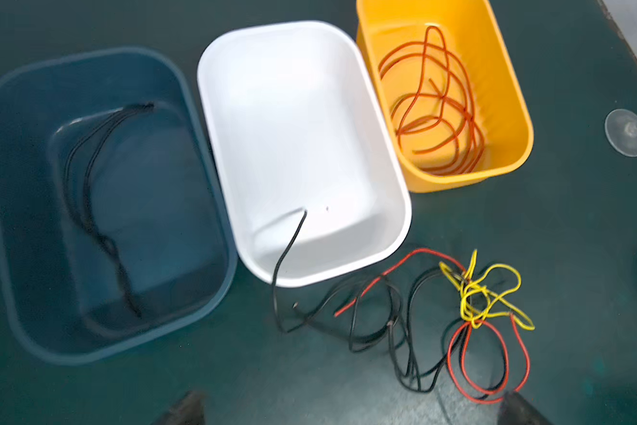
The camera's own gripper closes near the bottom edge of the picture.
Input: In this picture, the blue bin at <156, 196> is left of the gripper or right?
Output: left
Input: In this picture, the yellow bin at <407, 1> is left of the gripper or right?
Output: right
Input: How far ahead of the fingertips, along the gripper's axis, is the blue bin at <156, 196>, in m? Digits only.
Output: 0.252
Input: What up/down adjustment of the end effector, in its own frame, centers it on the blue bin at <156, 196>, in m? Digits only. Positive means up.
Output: -0.034
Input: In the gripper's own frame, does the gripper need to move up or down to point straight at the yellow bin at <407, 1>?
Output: up
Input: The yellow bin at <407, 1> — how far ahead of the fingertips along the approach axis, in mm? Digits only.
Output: 418
